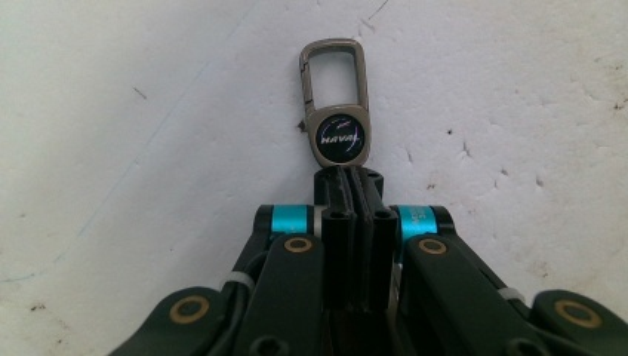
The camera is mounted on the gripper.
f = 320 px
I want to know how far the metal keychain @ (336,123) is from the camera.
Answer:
8.9 centimetres
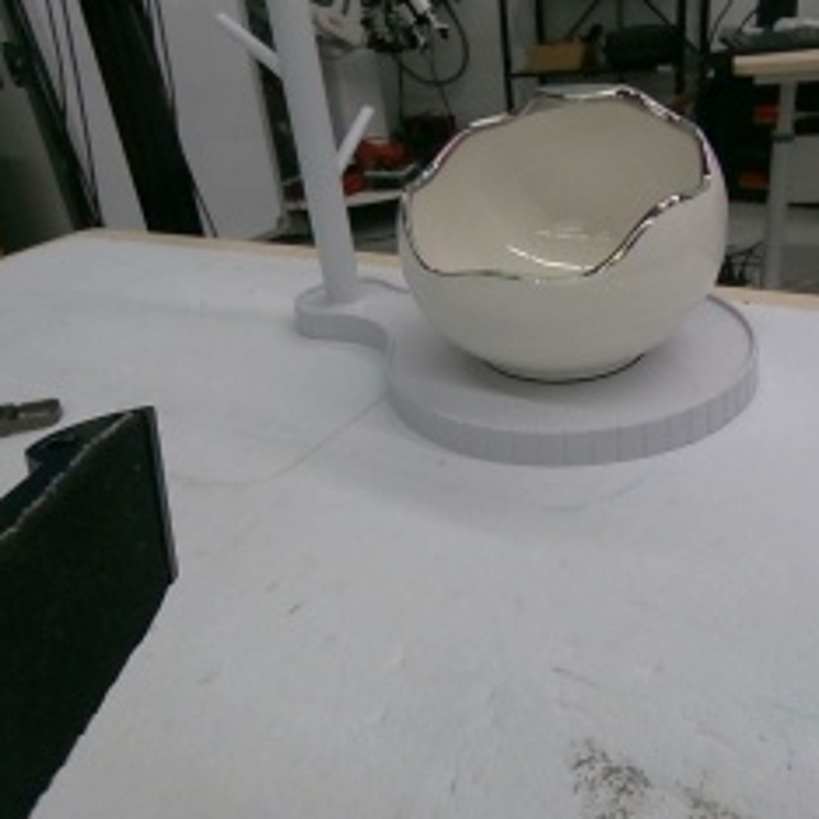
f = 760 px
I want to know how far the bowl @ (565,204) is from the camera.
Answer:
34.8 centimetres
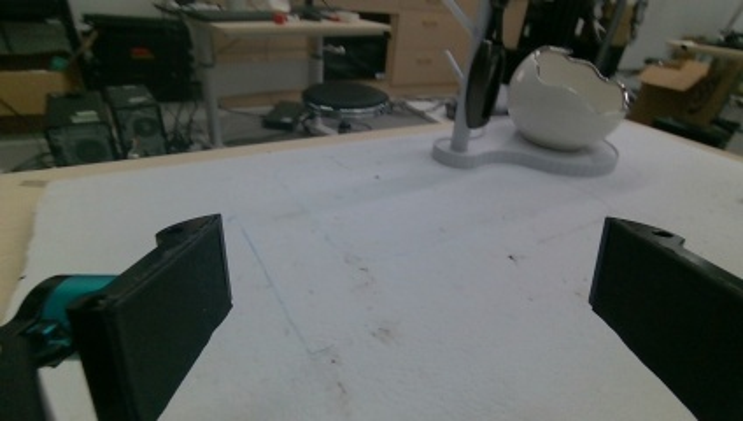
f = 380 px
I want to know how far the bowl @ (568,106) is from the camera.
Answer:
41.2 centimetres
